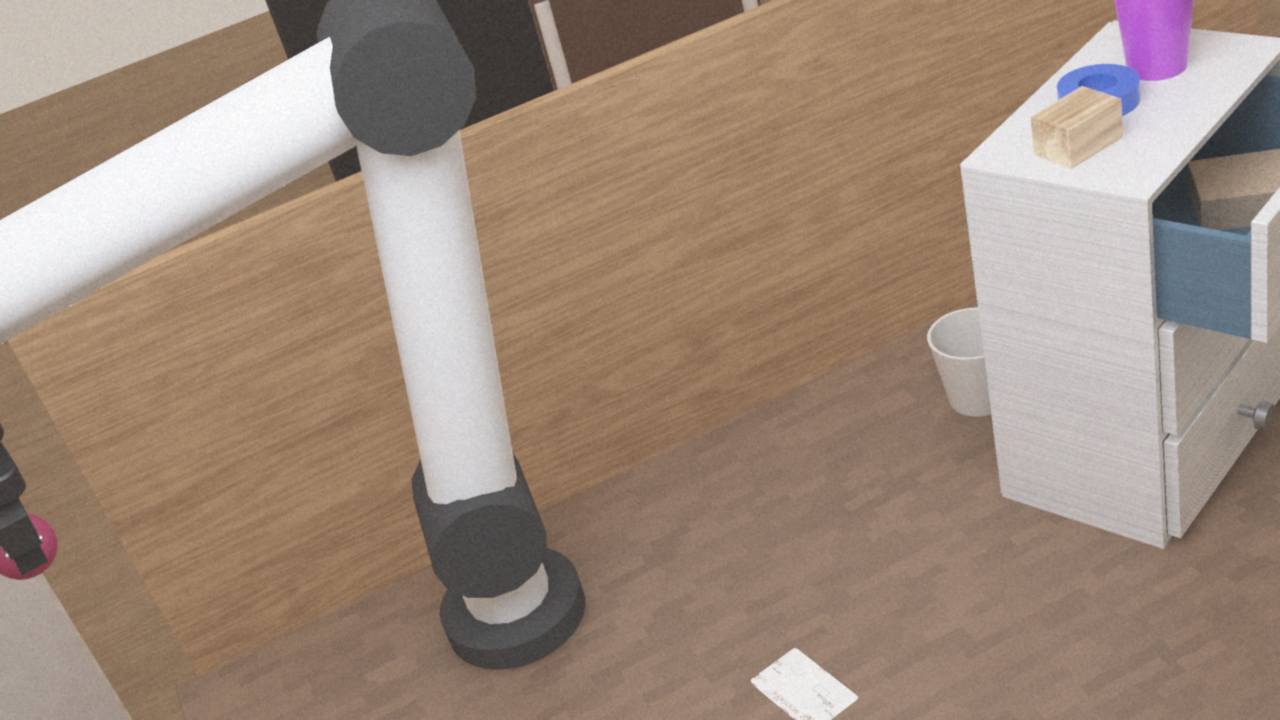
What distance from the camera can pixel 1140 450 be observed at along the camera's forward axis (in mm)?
1351

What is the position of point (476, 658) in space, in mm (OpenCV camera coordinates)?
(-154, 281, 1465)

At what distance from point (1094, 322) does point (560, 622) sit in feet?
1.823

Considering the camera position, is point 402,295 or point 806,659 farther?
point 806,659

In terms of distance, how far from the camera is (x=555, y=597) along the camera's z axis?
1.481m

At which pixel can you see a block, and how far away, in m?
(1077, 127), 1.239 m

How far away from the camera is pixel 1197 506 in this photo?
1.409 meters

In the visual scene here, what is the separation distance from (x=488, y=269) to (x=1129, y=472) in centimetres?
76.6

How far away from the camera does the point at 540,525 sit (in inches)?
55.01

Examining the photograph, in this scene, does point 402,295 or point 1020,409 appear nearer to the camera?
point 402,295

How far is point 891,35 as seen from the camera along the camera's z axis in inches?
74.14

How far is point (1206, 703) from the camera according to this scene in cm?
125.8

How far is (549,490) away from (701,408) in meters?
0.225

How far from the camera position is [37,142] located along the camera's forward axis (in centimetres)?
506.8

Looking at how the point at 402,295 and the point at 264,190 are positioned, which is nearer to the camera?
the point at 264,190

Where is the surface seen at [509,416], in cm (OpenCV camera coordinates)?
(-15.9, 6.9, 190.3)

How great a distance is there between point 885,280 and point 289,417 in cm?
79.4

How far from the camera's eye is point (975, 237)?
133.1 cm
